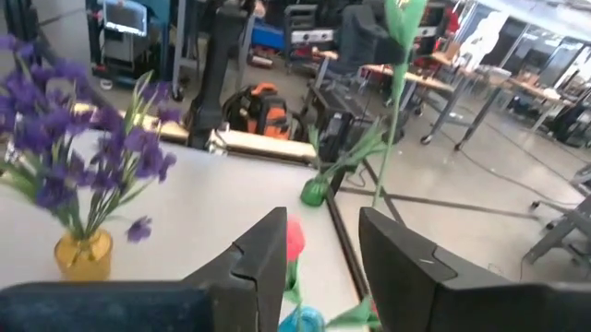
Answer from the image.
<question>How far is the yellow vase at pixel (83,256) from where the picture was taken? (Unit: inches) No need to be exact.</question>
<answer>about 17 inches</answer>
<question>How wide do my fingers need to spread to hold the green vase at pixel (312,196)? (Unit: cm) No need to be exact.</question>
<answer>about 6 centimeters</answer>
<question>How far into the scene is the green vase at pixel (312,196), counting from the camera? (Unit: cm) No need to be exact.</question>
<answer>about 79 centimeters</answer>
